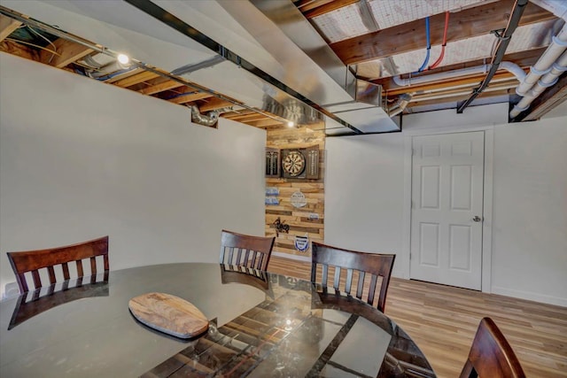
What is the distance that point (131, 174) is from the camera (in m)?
3.03

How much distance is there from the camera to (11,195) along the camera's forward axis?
222 cm

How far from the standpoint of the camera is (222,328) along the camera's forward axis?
1.11 meters

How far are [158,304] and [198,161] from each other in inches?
108

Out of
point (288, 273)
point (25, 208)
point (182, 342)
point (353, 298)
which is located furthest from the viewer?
point (288, 273)

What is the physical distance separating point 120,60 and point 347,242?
374 cm

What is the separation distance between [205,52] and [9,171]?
76.5 inches

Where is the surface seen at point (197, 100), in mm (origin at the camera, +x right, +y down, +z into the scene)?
(-1178, -1208, 3674)

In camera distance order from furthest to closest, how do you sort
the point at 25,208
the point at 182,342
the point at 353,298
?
1. the point at 25,208
2. the point at 353,298
3. the point at 182,342

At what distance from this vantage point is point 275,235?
5105mm

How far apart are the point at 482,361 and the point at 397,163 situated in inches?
140

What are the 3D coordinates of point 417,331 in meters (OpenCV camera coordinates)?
(1.24, 1.32, 2.49)

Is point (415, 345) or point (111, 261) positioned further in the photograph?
point (111, 261)

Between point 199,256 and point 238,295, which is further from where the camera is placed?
point 199,256

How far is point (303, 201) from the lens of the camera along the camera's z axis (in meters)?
4.82

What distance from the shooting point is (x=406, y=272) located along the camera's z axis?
12.7ft

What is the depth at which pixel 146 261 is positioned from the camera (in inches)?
124

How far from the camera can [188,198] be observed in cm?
364

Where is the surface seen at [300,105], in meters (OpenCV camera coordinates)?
(0.18, -0.88, 2.83)

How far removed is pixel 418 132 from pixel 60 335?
416 cm

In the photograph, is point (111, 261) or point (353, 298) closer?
point (353, 298)

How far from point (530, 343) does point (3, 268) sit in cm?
448

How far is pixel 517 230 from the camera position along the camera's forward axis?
10.7 ft
